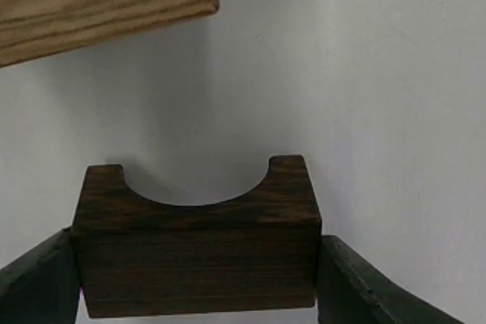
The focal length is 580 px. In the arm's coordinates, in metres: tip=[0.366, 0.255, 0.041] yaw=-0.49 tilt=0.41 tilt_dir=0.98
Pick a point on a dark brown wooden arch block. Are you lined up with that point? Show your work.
Dark brown wooden arch block: at (241, 253)
Going straight down, the gripper lands at: (198, 245)
Offset right in the picture ~ 0.011 m
Offset up in the picture ~ 0.001 m
Picture right, in the arm's axes = (cos(yaw), sin(yaw)) = (cos(-0.49), sin(-0.49)) = (0.882, -0.471)
Picture up, in the arm's axes = (-sin(yaw), cos(yaw)) = (0.471, 0.882)
Move = offset right * picture right + offset up * picture up = 0.011 * (0.882, -0.471) + 0.001 * (0.471, 0.882) = (0.010, -0.004) m
Goal = tip + move = (0.366, 0.255) + (0.010, -0.004) = (0.376, 0.251) m
Length of the move = sqrt(0.010**2 + (-0.004)**2) = 0.011 m
Lined up (within 0.02 m)? 0.011 < 0.02, so yes
